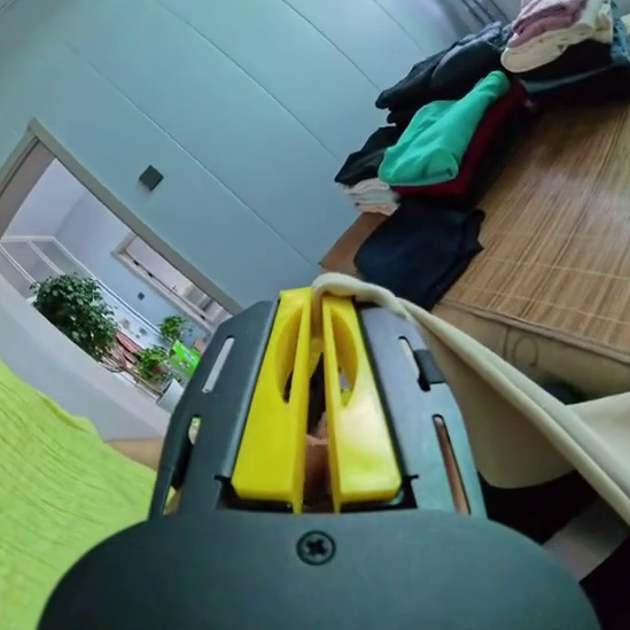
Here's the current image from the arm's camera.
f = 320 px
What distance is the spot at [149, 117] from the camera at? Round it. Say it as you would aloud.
one hundred forty-one centimetres
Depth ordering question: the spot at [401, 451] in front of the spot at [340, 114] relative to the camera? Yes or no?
yes
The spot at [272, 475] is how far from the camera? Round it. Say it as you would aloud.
six centimetres
